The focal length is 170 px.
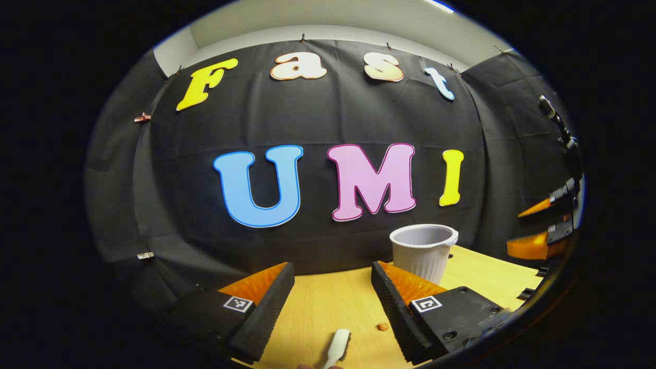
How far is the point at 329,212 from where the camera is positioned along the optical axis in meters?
0.601

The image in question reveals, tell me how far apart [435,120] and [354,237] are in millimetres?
743

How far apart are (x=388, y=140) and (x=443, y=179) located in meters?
0.358

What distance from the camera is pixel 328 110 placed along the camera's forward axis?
1.918 ft

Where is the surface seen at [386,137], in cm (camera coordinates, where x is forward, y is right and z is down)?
(61.4, 23.0, -21.4)

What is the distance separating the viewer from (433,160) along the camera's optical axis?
2.134 feet

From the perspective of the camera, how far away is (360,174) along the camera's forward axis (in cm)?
60.2

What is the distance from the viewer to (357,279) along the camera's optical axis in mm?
603

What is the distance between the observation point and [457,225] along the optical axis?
697 mm

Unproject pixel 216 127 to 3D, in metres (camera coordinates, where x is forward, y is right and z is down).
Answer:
(0.513, -0.433, -0.253)

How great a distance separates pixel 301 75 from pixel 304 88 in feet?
0.300

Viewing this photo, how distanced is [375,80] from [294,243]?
34.14 inches

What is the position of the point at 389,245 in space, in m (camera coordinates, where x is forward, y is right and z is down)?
(0.655, 0.268, 0.301)

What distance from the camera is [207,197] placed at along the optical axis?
514mm

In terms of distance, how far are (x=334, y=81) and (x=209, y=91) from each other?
57.2cm

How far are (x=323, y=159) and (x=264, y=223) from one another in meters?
0.336

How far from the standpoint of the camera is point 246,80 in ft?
1.734

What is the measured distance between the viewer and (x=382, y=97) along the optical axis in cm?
61.3
